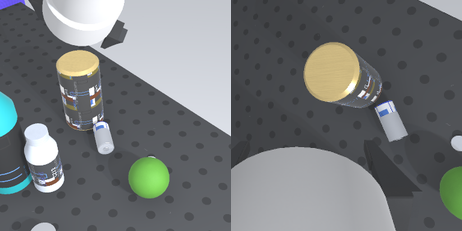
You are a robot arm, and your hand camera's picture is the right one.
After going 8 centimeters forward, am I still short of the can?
yes
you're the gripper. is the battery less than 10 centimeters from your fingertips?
no
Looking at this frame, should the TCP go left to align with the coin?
no
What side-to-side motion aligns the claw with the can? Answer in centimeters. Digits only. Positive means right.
+3.1
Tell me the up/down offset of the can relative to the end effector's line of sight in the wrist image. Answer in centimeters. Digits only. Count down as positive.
-0.8
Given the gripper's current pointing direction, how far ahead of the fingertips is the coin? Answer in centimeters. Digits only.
12.1
